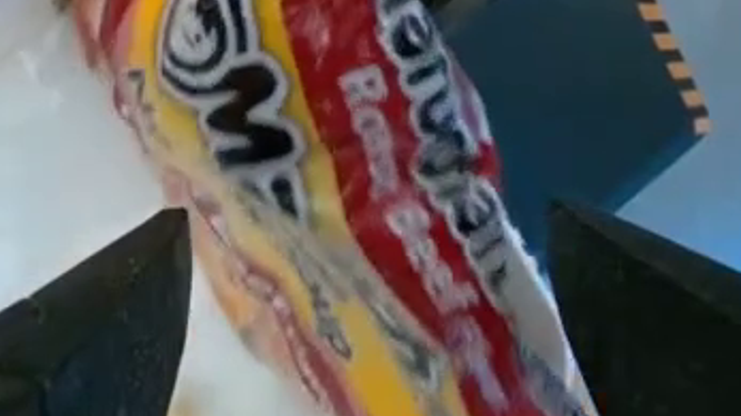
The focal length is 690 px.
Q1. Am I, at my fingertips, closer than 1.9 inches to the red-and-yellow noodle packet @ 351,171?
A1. Yes

